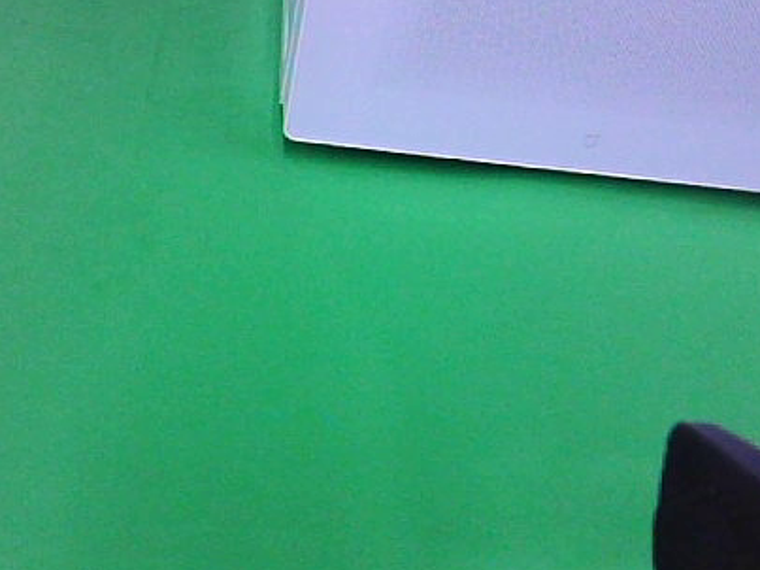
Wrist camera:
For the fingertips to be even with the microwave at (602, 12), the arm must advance 226 mm.
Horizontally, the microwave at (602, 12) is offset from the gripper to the right.
